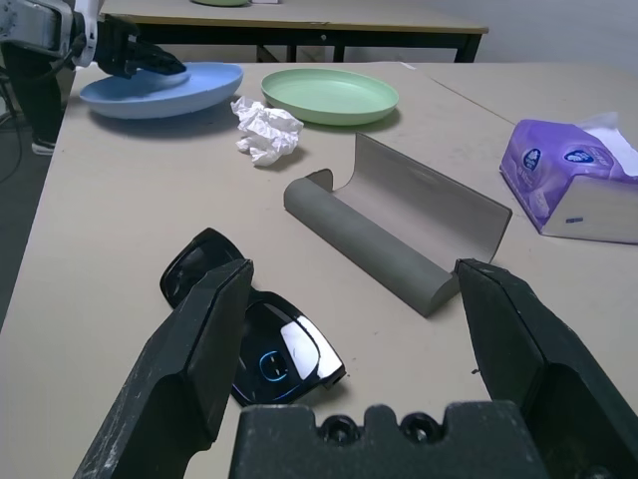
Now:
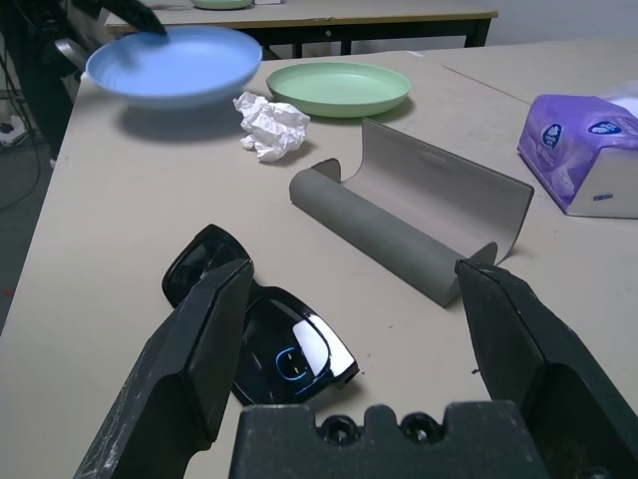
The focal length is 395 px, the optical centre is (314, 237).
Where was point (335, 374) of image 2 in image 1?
[322, 376]
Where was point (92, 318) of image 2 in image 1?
[91, 314]
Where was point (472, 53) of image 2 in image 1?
[462, 69]
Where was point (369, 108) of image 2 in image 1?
[360, 117]
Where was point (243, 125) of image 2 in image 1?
[240, 128]
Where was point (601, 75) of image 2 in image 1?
[580, 99]
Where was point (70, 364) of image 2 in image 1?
[70, 358]
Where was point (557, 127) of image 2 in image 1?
[537, 151]
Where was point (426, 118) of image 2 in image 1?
[414, 131]
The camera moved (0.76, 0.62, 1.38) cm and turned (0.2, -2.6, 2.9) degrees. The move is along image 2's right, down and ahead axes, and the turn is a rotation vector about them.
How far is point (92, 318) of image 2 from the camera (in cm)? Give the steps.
Same point in image 1: (91, 314)
Lens distortion: small
With the camera's turn undone = (91, 314) rotated by (-0.2, 2.6, -2.9) degrees = (118, 324)
Parallax in x = 118 - 92 = 26 px
Pixels from centre = 118 - 314 = -196 px
Depth = (focal length * move right - pixels from centre * move ahead) / parallax = (395 * 0.76 - (-196) * 1.38) / 26 = (300.2 - (-270.48)) / 26 = 570.68 / 26 = 21.9 cm
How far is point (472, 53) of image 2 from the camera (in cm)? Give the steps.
Same point in image 1: (462, 69)
Lens distortion: small
With the camera's turn undone = (462, 69) rotated by (-0.2, 2.6, -2.9) degrees = (474, 60)
Parallax in y = 60 - 53 = 7 px, too small to triangulate
Depth by eye ~ 77.9 cm
